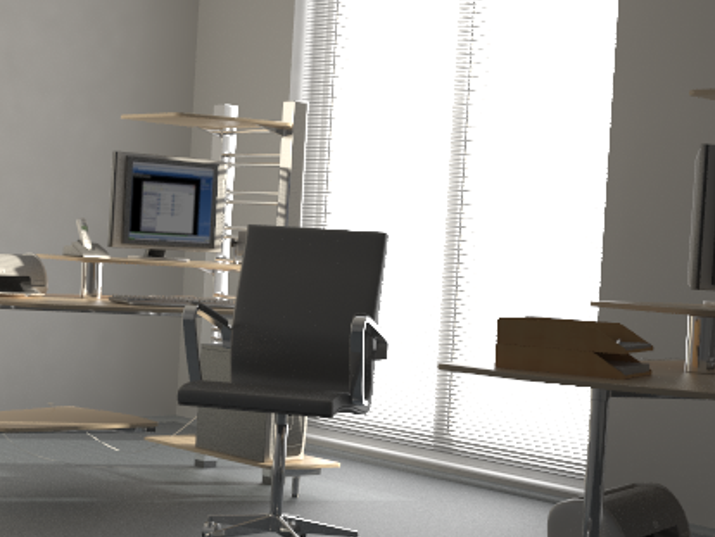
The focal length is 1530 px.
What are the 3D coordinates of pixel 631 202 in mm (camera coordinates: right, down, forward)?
(1067, -255, 6003)

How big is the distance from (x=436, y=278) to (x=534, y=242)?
0.51 m

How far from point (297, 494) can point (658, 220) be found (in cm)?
175

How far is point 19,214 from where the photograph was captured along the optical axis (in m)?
7.49

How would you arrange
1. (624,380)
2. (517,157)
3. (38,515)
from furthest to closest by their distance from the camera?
(517,157) → (38,515) → (624,380)

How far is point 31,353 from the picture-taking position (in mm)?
7572

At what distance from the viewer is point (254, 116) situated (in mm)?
7765

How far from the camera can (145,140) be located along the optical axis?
7967 millimetres

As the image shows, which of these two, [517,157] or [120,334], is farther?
[120,334]

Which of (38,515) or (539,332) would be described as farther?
(38,515)

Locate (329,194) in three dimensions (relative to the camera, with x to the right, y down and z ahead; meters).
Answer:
(-0.14, -0.37, 7.60)

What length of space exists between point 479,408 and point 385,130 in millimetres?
1487

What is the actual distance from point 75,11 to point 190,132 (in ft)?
3.02

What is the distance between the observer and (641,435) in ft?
19.4

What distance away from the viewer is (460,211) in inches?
273

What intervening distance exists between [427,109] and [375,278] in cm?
223

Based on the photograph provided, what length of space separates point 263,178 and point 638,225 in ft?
7.70

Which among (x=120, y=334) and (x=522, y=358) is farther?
(x=120, y=334)

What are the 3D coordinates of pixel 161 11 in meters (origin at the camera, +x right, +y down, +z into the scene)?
(-1.02, -1.34, 7.99)

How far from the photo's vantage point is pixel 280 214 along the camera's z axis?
624 centimetres

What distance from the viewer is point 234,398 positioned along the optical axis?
15.0 feet

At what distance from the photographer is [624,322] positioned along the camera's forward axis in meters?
6.00

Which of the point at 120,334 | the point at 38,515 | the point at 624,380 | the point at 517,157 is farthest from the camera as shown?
the point at 120,334
